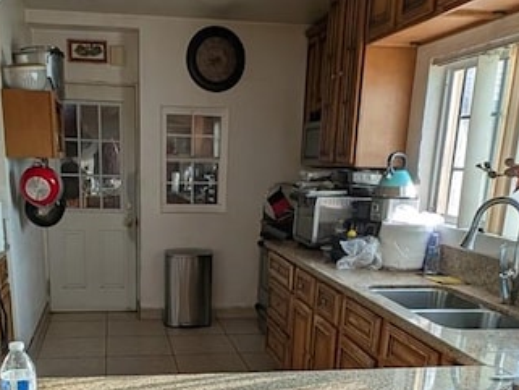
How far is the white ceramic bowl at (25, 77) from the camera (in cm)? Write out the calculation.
Edge pixels: (2, 77), (47, 77)
True size ≈ 30.5 cm
Size in pixels = 47 - 2 = 45 px
Focal length ≈ 520 px
Depth = focal length * true size / size in pixels = 520 * 30.5 / 45 = 352.4 cm
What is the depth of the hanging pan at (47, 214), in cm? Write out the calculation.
Edge pixels: (23, 212), (65, 210)
True size ≈ 34.5 cm
Size in pixels = sqrt((65 - 23)^2 + (212 - 210)^2) = 42 px
Depth = focal length * true size / size in pixels = 520 * 34.5 / 42 = 427.1 cm
